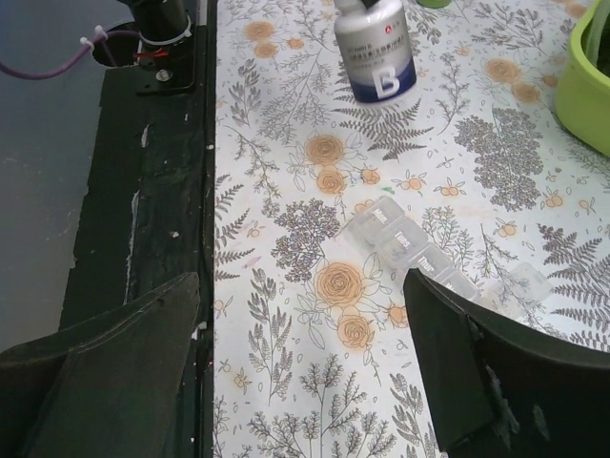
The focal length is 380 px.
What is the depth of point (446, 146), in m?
0.383
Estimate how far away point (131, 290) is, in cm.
32.6
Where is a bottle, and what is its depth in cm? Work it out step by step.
Location: (372, 31)
Edge pixels: (342, 54), (409, 42)
Apparent span = √((409 - 342)² + (54 - 42)²) = 68 px
Real span ≈ 4.8 cm
Depth = focal length · real span / apparent span = 380 · 4.8 / 68 = 26.8 cm
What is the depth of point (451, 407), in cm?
10.3
